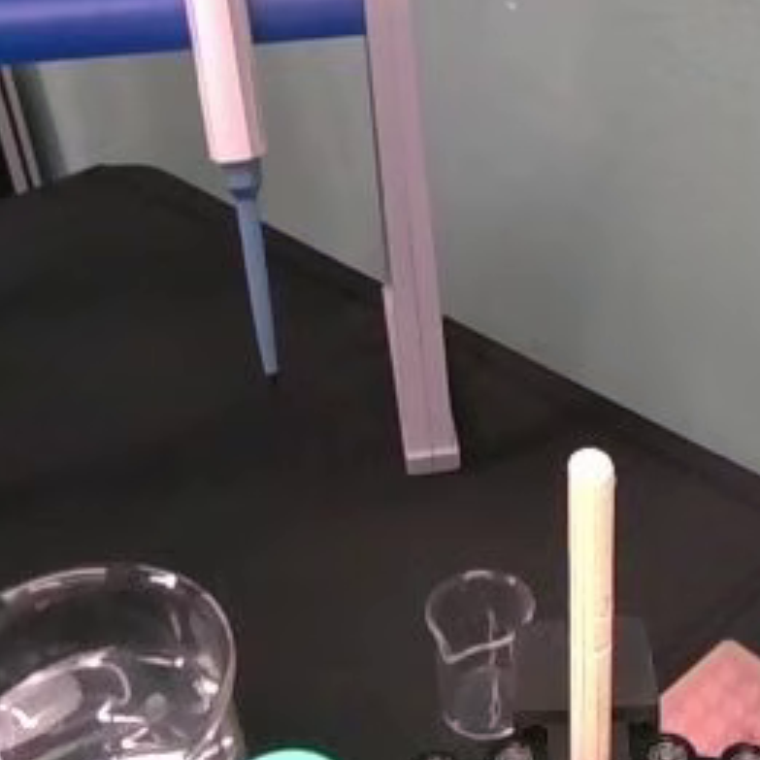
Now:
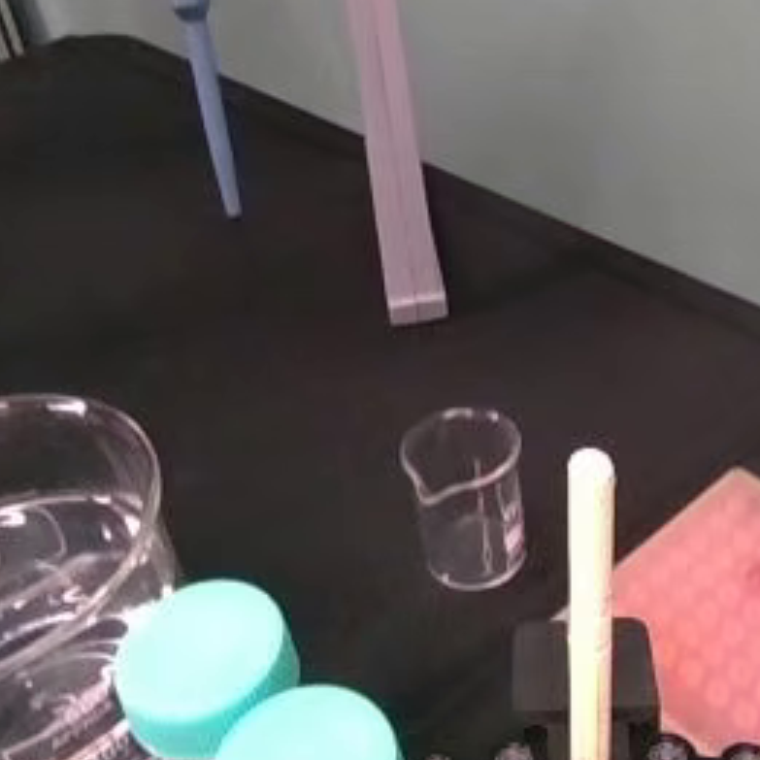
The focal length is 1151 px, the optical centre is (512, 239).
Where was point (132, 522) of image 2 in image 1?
[209, 685]
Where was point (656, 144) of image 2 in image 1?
[649, 286]
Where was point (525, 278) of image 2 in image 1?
[532, 433]
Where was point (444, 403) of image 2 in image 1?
[463, 562]
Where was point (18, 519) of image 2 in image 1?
[94, 674]
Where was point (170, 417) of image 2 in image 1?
[202, 559]
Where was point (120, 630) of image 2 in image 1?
out of view
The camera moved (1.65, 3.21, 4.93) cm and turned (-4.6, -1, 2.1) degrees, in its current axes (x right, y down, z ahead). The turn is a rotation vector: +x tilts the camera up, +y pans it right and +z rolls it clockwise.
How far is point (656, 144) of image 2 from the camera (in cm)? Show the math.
Same point in image 1: (649, 286)
Lens distortion: small
With the camera's turn undone = (649, 286) rotated by (4.6, 1, -2.1) degrees = (669, 188)
Parallax in y = 188 - 144 = 44 px
Pixels from centre = 188 - 239 = -51 px
Depth = (focal length * move down - pixels from centre * move ahead) / parallax = (1151 * 3.21 - (-51) * 4.93) / 44 = (3694.71 - (-251.43)) / 44 = 3946.14 / 44 = 89.7 cm
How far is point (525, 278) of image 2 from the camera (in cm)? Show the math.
Same point in image 1: (532, 433)
Lens distortion: small
With the camera's turn undone = (532, 433) rotated by (4.6, 1, -2.1) degrees = (557, 338)
Parallax in y = 338 - 278 = 60 px
Pixels from centre = 338 - 239 = 99 px
Depth = (focal length * move down - pixels from centre * move ahead) / parallax = (1151 * 3.21 - 99 * 4.93) / 60 = (3694.71 - 488.07) / 60 = 3206.64 / 60 = 53.4 cm
